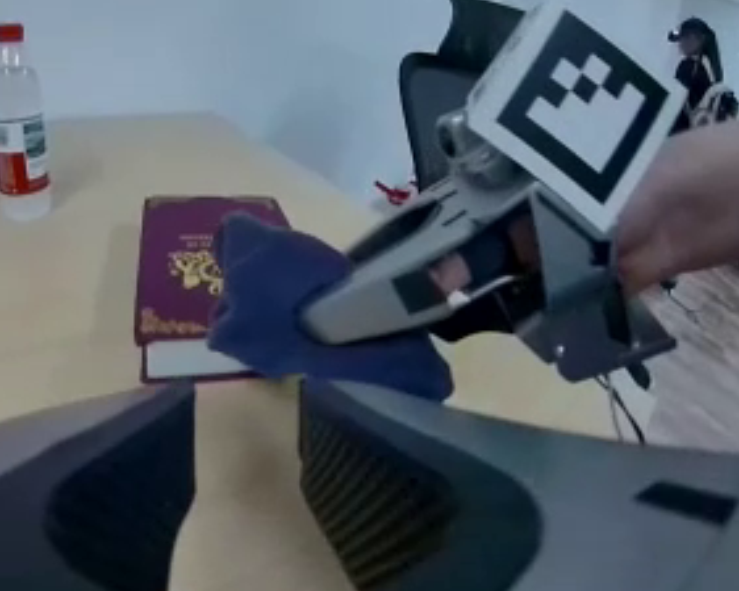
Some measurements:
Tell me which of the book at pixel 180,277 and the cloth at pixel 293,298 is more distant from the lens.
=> the book
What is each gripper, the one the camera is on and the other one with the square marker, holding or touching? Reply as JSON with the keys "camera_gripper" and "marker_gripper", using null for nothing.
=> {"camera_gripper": null, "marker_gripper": "blue cloth"}
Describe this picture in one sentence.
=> Seen from between the jaws of a gripper, a second hand-held gripper with a black-and-white marker presses a blue cloth against a dark red book on a light wooden table, with a bottle off to the left.
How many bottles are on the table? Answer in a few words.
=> One bottle.
